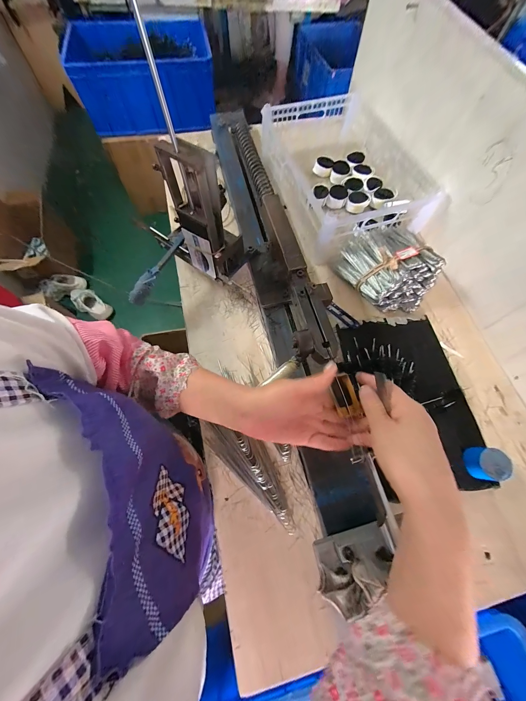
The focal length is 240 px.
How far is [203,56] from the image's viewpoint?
98.3 centimetres

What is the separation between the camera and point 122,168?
1.383 m

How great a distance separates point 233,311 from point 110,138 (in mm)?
1379

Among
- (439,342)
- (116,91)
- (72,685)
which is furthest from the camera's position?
(116,91)

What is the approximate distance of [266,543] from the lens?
37.3cm

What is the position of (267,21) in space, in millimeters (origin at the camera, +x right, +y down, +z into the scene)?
(33, -2199, 1593)

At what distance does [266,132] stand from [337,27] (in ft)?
4.810

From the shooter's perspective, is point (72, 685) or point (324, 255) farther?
point (324, 255)

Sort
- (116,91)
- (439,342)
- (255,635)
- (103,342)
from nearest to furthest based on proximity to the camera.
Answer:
1. (103,342)
2. (255,635)
3. (439,342)
4. (116,91)

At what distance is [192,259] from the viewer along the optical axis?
0.431 m

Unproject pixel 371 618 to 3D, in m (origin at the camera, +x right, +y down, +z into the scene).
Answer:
(0.079, 0.196, 0.174)

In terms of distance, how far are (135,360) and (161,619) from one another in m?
0.248

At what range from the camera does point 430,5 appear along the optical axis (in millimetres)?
429

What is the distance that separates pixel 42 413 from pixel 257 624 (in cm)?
41.2

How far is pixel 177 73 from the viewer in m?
1.036

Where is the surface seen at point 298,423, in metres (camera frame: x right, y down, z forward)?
(0.043, 0.088, 0.286)

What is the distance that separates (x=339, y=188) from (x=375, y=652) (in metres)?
0.750

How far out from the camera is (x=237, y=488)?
1.301 feet

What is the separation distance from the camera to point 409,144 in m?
0.557

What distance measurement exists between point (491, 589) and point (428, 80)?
0.900m

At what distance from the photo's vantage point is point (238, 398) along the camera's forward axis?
276 millimetres

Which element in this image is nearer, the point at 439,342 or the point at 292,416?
the point at 292,416

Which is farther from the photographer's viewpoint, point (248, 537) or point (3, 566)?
point (248, 537)
